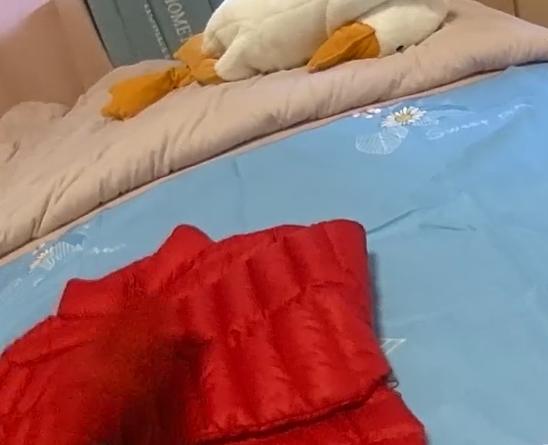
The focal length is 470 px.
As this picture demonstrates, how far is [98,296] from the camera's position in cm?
47.3

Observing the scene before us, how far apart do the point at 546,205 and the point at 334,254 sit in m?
0.222

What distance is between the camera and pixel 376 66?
2.460 ft

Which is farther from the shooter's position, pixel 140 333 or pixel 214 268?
pixel 214 268

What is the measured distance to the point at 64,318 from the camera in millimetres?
465

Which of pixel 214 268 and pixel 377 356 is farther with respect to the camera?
pixel 214 268

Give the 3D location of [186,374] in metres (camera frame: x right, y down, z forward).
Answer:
(-0.063, 0.104, 0.316)

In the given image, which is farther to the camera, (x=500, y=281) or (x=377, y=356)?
(x=500, y=281)

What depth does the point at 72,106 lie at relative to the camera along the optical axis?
1.414 metres

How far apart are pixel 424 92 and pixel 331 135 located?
18.5 centimetres

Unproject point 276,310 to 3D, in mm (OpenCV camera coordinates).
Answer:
(1, 62, 331)

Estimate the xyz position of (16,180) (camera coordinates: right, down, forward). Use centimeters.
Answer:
(-57.8, -11.7, 95.1)

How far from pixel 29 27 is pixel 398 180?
1322 millimetres

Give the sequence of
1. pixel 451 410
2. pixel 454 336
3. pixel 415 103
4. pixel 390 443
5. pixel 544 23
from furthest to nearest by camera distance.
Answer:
pixel 544 23 > pixel 415 103 > pixel 454 336 > pixel 451 410 > pixel 390 443

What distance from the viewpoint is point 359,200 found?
1.670ft

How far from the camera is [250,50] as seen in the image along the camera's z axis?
0.843 metres

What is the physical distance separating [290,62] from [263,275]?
0.593 m

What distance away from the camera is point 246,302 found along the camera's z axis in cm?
35.1

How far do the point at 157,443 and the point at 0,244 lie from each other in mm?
665

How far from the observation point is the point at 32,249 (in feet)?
2.473

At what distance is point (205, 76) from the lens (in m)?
0.909

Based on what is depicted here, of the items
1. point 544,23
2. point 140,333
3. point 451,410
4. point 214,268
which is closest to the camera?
point 451,410

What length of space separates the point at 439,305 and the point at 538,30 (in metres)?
0.658
